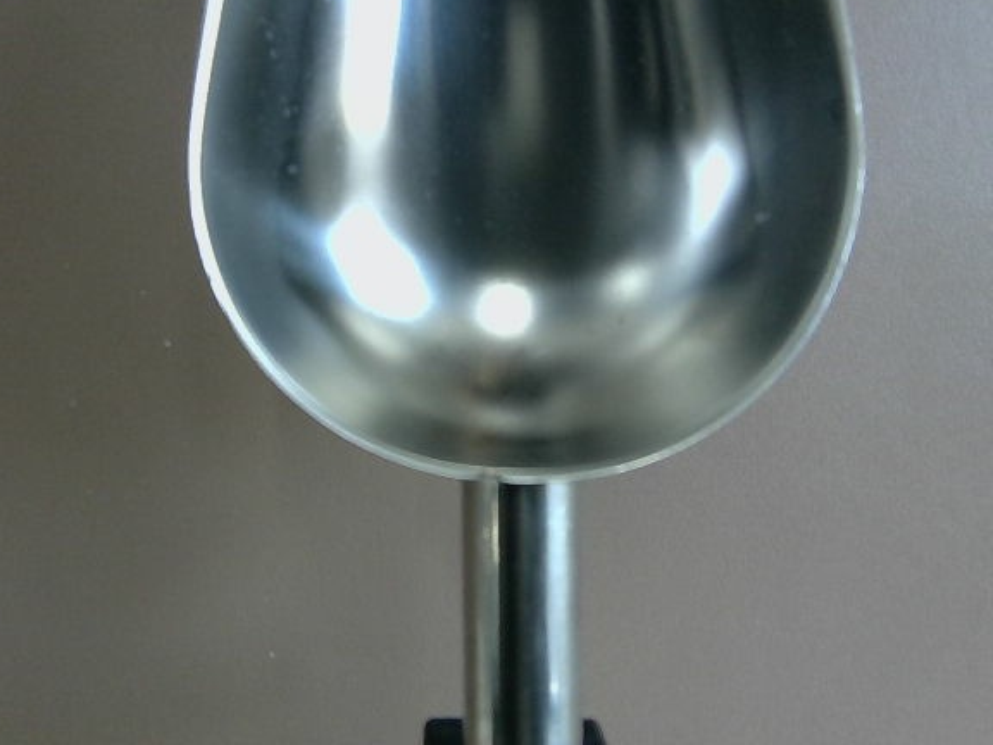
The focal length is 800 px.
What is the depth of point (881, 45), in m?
0.193
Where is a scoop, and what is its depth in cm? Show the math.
Pixel: (528, 171)
Edge pixels: (237, 330), (811, 330)
Span in the image = 811 - 237 = 574 px
Real span ≈ 9.1 cm
Distance from the camera = focal length × real span / span in the image = 800 × 9.1 / 574 = 12.7 cm
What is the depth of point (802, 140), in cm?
13.7
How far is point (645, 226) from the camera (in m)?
0.136
